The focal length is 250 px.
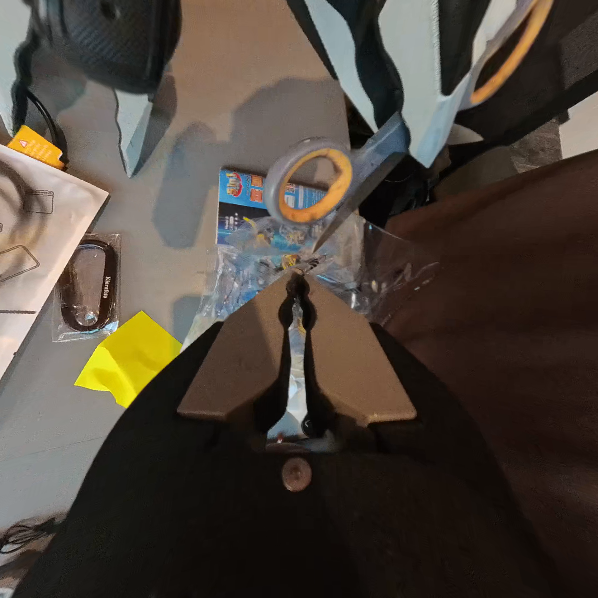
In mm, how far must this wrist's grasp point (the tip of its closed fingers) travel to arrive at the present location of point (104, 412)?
202

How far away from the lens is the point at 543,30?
52.7cm

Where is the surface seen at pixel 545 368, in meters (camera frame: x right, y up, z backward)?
(0.152, -0.043, -0.154)

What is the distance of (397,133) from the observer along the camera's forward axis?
0.453ft

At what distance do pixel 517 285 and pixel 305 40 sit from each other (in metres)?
0.351

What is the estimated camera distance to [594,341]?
0.142 m

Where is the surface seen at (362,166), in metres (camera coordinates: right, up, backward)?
(0.035, 0.074, -0.140)

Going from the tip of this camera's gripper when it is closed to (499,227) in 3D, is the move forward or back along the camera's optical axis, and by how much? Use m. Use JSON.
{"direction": "forward", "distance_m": 0.050}

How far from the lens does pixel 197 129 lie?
248mm

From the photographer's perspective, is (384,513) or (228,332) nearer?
(384,513)

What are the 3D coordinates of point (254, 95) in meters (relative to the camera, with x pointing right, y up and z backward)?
(-0.048, 0.219, -0.271)

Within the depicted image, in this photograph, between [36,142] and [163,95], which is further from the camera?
[163,95]

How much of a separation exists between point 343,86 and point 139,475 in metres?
0.188

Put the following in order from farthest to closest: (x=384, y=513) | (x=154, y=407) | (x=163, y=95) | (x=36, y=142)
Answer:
1. (x=163, y=95)
2. (x=36, y=142)
3. (x=154, y=407)
4. (x=384, y=513)

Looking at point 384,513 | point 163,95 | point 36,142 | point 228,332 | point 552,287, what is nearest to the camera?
point 384,513

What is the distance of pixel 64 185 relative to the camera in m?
0.201

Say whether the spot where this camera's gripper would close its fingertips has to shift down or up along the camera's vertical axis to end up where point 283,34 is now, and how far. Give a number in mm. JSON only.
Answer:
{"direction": "up", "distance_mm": 288}

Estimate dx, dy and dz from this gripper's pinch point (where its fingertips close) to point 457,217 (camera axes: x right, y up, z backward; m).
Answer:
(0.150, 0.062, -0.085)

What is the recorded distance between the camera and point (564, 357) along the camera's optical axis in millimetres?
150

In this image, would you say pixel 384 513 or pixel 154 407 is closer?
pixel 384 513

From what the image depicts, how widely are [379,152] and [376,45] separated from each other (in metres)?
0.046

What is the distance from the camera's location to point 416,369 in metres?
0.077

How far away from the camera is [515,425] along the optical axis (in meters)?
0.158

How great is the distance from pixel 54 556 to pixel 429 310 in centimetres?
25.0

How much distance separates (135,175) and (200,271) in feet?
0.333

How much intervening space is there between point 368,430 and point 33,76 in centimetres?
35.3

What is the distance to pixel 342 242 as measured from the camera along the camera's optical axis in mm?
285
